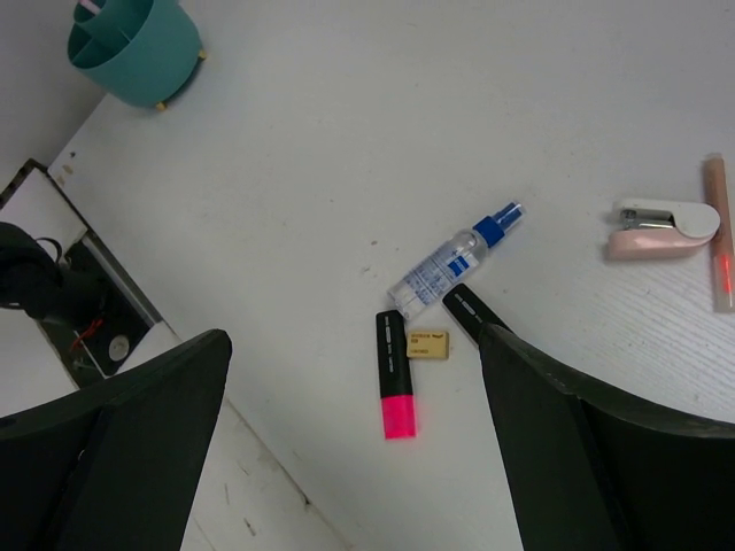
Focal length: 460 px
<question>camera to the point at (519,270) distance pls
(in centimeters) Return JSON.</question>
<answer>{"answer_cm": 36.8}</answer>
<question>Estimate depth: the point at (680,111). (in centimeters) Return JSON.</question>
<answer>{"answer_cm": 35.8}</answer>
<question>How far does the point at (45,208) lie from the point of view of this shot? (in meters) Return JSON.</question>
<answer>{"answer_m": 0.640}</answer>
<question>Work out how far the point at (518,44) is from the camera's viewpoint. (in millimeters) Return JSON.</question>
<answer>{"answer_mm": 432}</answer>
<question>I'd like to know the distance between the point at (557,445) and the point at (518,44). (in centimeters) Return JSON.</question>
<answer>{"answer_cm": 44.3}</answer>
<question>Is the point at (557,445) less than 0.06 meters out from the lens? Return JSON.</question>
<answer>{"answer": false}</answer>
